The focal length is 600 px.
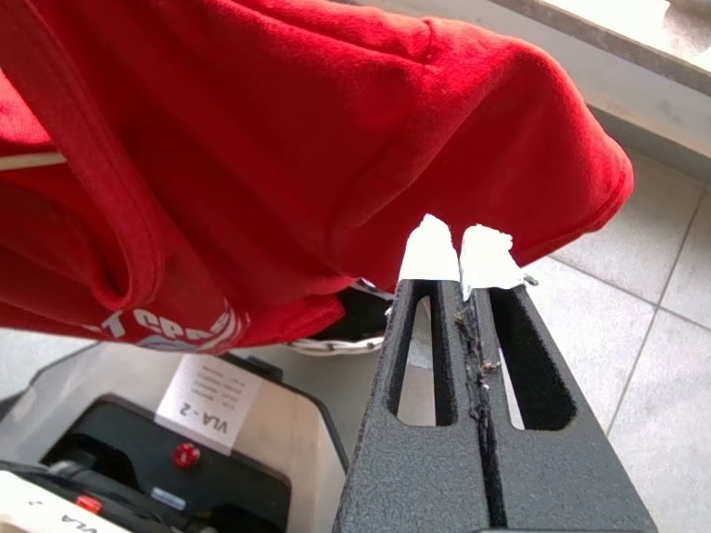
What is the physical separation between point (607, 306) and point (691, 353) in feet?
0.449

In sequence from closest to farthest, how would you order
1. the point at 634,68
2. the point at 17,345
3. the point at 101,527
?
the point at 101,527 < the point at 634,68 < the point at 17,345

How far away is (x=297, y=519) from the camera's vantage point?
2.204 ft

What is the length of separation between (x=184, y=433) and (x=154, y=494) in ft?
0.253

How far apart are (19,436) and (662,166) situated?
943 millimetres

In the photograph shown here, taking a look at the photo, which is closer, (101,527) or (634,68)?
(101,527)

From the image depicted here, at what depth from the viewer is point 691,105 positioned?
750 mm

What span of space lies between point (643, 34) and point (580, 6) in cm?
8.3

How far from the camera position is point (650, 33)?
0.683 meters

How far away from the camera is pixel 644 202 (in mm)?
875

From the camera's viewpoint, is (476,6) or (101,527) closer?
(101,527)

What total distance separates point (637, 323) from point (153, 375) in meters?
0.669

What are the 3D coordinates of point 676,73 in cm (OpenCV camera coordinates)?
(39.5, -23.8, 70.3)

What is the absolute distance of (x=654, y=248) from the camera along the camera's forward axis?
0.863 meters

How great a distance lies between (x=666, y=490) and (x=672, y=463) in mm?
39

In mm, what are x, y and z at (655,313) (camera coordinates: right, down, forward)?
(446, 70, 851)

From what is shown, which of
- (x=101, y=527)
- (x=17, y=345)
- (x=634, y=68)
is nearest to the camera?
(x=101, y=527)

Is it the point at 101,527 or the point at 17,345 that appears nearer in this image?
the point at 101,527

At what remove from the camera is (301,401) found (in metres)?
0.704

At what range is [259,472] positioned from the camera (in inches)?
27.14

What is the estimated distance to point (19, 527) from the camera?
0.442 meters

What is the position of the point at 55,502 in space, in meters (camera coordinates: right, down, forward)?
(-0.234, 0.185, 0.484)

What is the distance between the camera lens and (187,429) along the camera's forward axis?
2.314 feet
